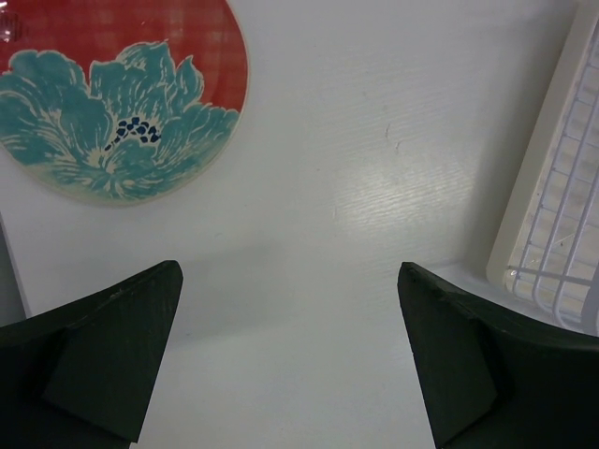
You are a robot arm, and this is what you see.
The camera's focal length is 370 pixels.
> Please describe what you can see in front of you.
I'm looking down at a plain, pale surface with two dark gripper fingers reaching in from the bottom corners. A round red item with a big teal flower is partly in view at the upper left, and part of a white wire rack is at the right edge.
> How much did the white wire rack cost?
Can't tell from a photo.
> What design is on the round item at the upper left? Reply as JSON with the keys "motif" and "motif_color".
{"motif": "flower", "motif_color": "teal"}
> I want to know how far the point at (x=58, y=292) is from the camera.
about 0.321 m
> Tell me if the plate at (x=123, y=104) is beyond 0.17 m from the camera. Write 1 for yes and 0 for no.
1
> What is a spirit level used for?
It is used to check whether a surface is perfectly horizontal or vertical.
